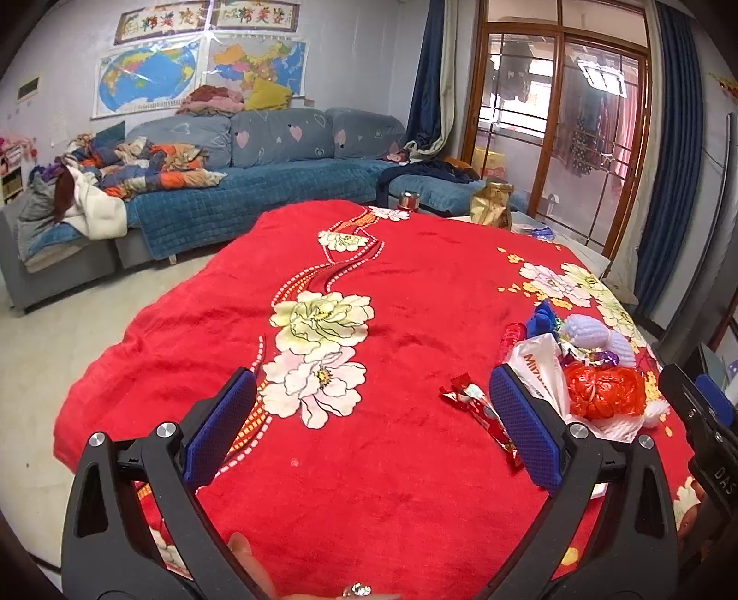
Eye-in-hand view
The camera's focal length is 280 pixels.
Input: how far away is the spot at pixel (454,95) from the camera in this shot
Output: roughly 213.5 centimetres
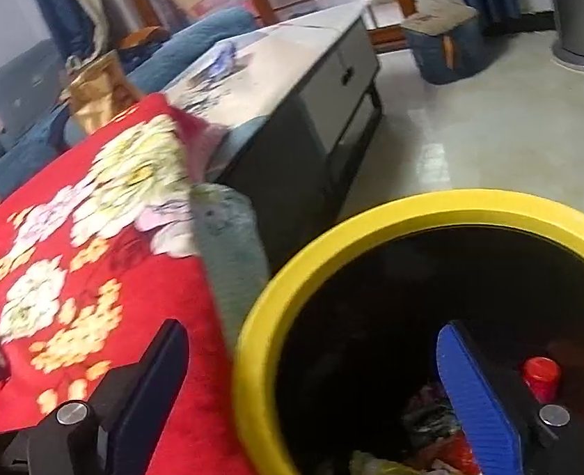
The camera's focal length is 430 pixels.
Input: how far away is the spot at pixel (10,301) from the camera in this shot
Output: roughly 37.3 centimetres
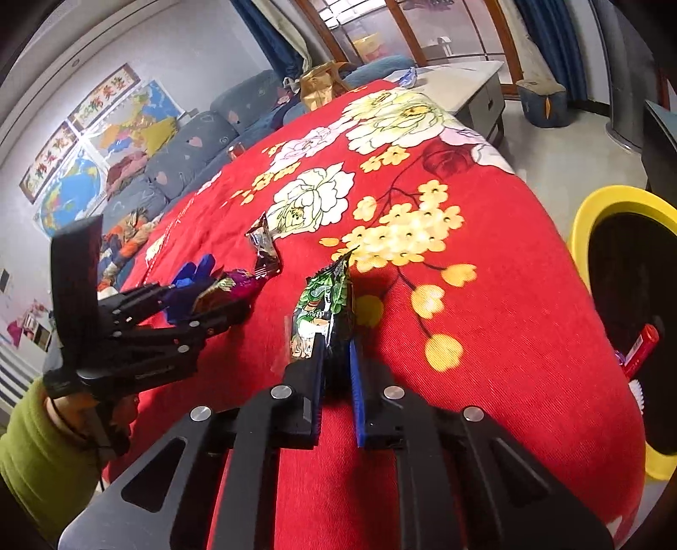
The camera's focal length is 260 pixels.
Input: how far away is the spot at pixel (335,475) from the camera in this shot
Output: roughly 8.9 centimetres
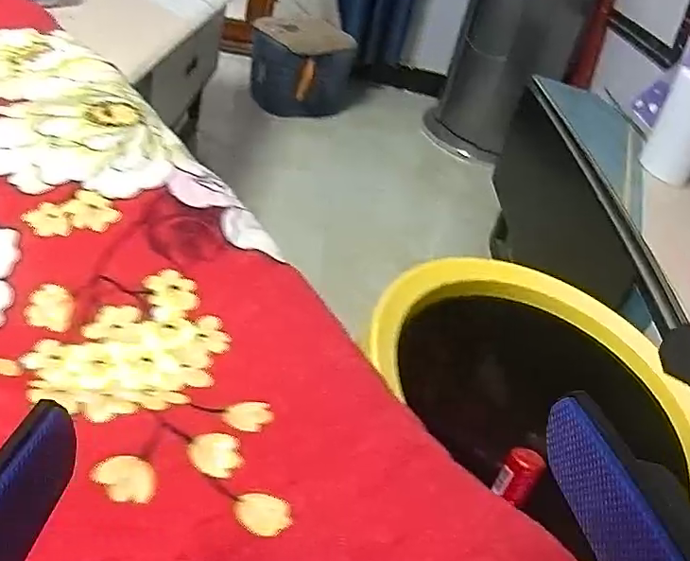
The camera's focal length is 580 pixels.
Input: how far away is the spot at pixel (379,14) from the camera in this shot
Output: roughly 182.1 centimetres
